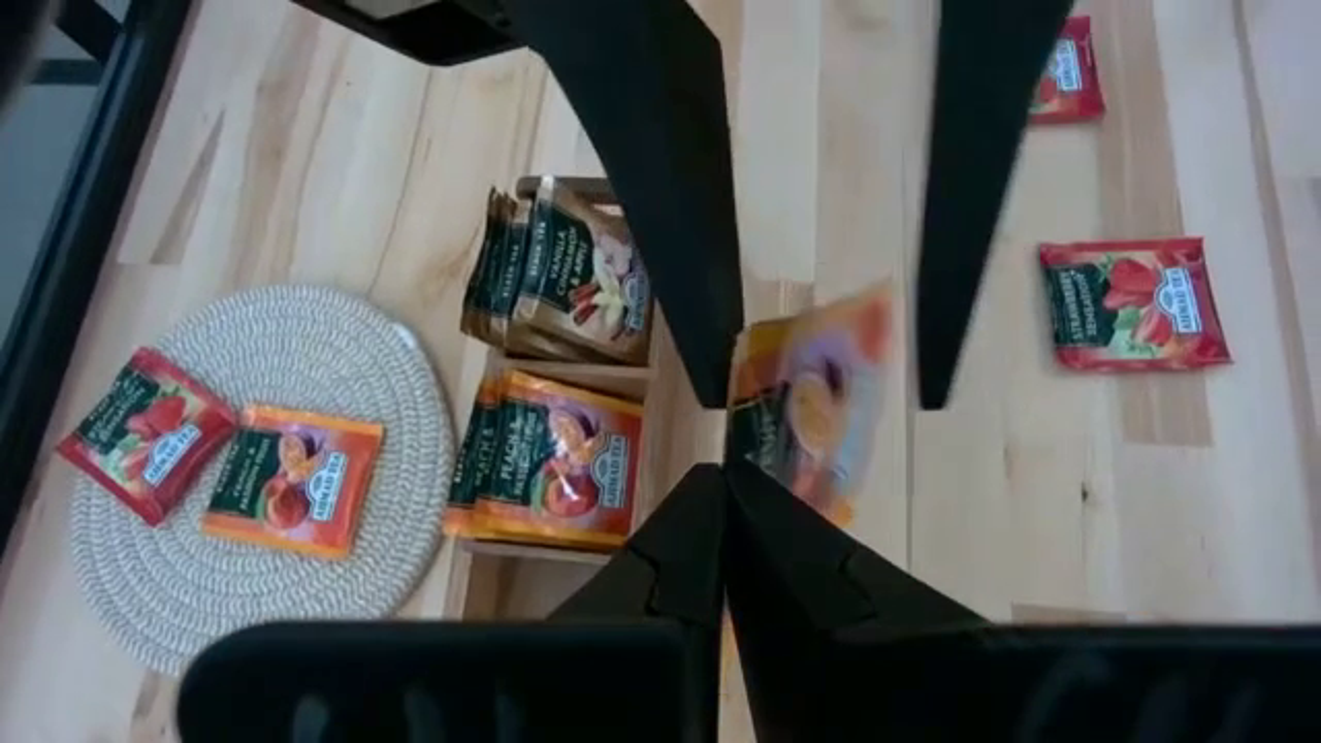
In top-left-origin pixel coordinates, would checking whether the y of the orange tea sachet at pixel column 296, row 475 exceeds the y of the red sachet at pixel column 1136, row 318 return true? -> yes
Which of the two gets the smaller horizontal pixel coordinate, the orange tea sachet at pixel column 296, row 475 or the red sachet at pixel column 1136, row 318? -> the orange tea sachet
